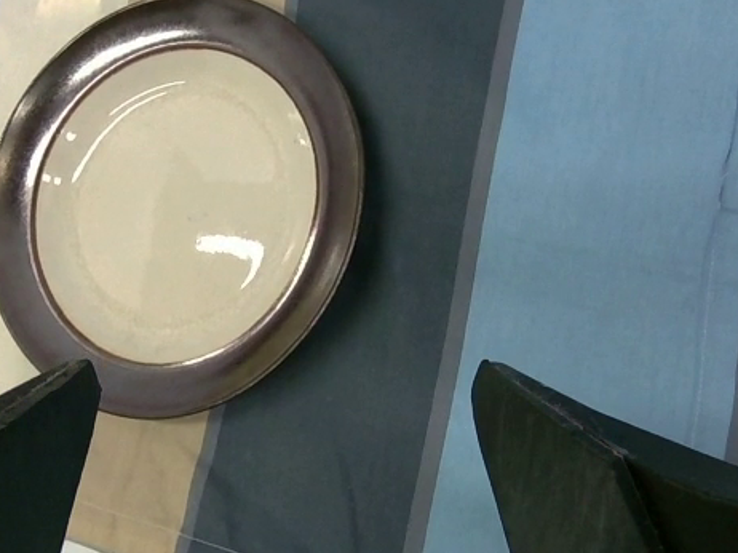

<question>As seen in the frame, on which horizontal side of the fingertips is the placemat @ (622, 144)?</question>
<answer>Right</answer>
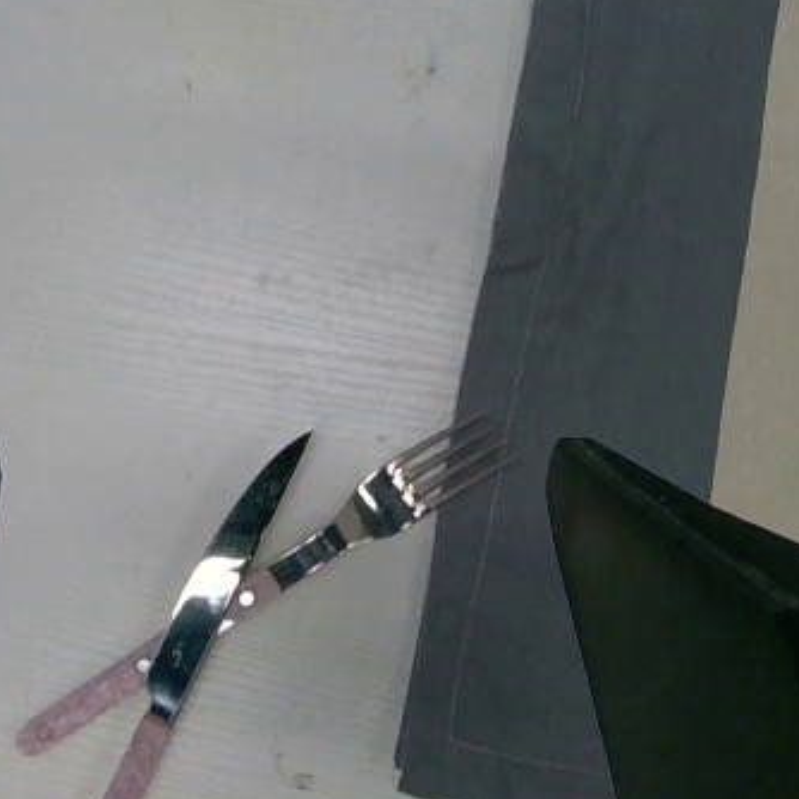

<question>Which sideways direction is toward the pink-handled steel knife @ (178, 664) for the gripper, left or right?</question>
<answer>Left</answer>
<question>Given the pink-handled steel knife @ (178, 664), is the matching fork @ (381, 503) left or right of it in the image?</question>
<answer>Right</answer>
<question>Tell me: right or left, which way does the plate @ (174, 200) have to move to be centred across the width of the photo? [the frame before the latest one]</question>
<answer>Right</answer>
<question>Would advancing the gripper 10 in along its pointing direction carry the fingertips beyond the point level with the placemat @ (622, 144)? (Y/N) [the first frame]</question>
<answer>Y</answer>
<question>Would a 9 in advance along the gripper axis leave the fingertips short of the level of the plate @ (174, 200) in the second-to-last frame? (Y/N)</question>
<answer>N</answer>
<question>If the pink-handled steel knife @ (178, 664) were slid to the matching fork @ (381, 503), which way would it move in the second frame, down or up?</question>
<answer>Up</answer>
